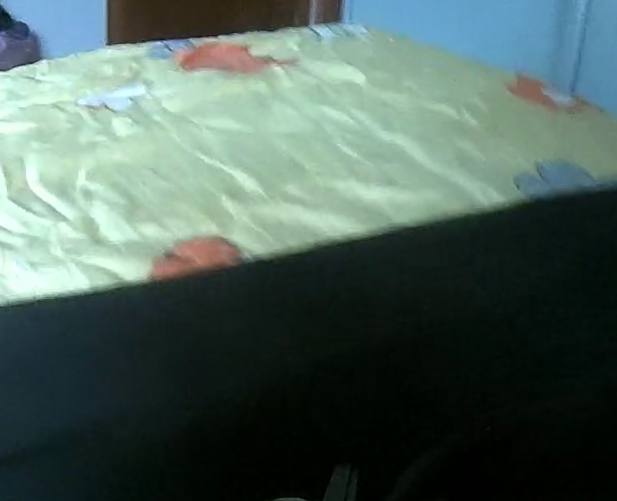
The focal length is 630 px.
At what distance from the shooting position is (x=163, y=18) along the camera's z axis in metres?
2.412

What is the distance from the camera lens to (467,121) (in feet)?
1.610

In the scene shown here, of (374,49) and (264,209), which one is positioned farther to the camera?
(374,49)

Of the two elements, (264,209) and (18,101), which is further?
(18,101)

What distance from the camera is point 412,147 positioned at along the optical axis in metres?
0.437

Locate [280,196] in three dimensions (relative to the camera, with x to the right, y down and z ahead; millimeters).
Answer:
(-16, -31, 360)

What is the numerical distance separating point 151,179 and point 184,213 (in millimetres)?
55

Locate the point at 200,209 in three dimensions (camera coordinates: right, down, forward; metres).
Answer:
(-0.060, -0.023, 0.346)

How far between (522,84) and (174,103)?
33.6 centimetres

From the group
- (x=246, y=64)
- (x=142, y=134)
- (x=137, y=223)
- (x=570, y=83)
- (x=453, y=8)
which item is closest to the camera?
(x=137, y=223)

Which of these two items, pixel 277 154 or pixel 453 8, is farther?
pixel 453 8

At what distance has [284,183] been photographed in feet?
1.242

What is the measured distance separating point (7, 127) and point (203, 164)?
0.201m

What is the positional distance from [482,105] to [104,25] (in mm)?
2249

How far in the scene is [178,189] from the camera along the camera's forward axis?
1.214 ft

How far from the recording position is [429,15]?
1.296m

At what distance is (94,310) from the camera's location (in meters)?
0.234

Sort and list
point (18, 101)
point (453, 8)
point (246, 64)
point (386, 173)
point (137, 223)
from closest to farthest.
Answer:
1. point (137, 223)
2. point (386, 173)
3. point (18, 101)
4. point (246, 64)
5. point (453, 8)

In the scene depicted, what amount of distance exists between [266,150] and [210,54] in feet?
0.906

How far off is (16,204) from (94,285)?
0.382ft

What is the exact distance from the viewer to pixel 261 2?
2.578 metres

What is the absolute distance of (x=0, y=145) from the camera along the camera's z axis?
1.425 ft

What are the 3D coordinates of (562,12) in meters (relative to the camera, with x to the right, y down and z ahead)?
(0.414, -0.419, 0.944)
